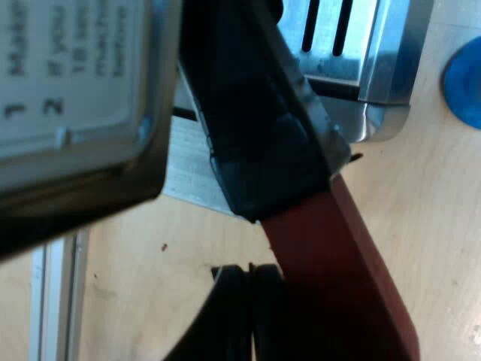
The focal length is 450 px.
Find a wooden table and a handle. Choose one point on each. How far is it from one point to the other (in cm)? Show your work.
Wooden table: at (421, 195), depth ~ 26.8 cm
Handle: at (259, 128), depth ~ 9.0 cm
Gap in the image plane ~ 10.1 cm
Depth gap = 26.8 - 9.0 = 17.8 cm
Total distance = sqrt(gap in the image plane**2 + depth gap**2) = sqrt(10.1**2 + 17.8**2) = 20.5 cm
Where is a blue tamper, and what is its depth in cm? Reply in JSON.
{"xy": [464, 83], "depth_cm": 24.2}
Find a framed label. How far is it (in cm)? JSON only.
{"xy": [68, 75], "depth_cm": 5.7}
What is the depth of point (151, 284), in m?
0.343
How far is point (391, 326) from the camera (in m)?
0.092
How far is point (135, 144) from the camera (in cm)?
6.9
